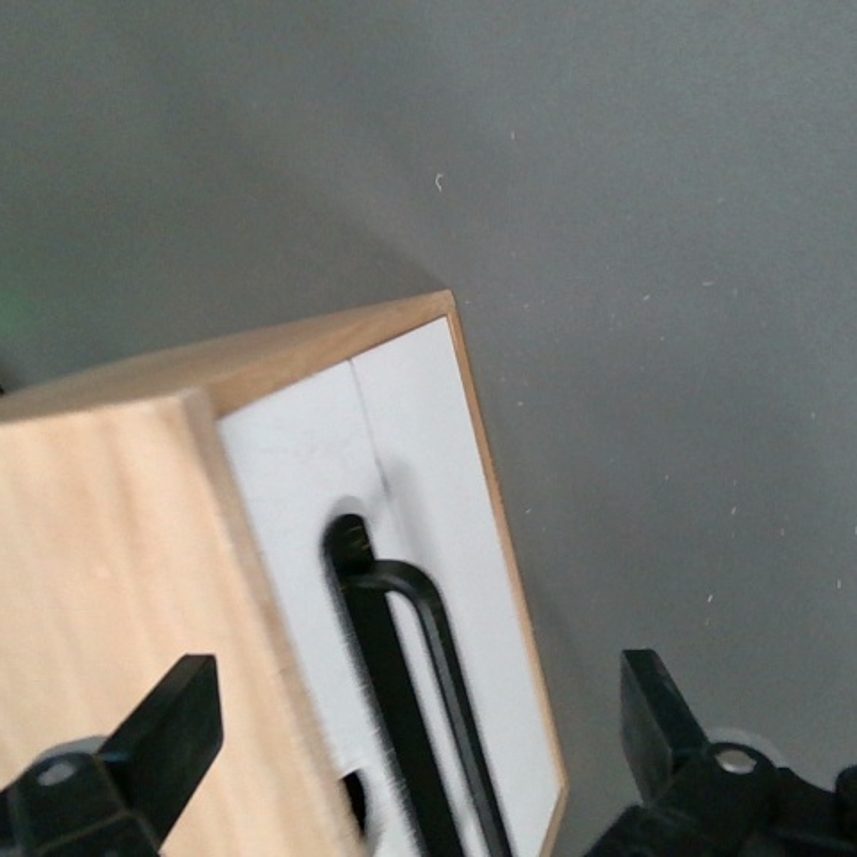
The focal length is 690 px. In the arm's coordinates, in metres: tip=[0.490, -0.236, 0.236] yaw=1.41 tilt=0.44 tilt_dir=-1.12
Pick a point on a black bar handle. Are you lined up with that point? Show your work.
Black bar handle: pixel (418, 715)
Going straight down, the gripper lands at: (606, 411)
Gap right in the image ≈ -0.047 m
Gap up in the image ≈ -0.095 m
Image right, in the arm's axes = (cos(yaw), sin(yaw)) = (cos(1.41), sin(1.41)) = (0.160, 0.987)
Image up, in the arm's axes = (-sin(yaw), cos(yaw)) = (-0.987, 0.160)
Move = gap right × image right + gap up × image up = -0.047 × (0.160, 0.987) + (-0.095) × (-0.987, 0.160) = (0.086, -0.062) m
Target = tip + move = (0.490, -0.236) + (0.086, -0.062) = (0.576, -0.298) m
Length of the move = √(0.086² + (-0.062)²) = 0.106 m
Lined up (within 0.02 m)? 0.106 ≥ 0.02, so no
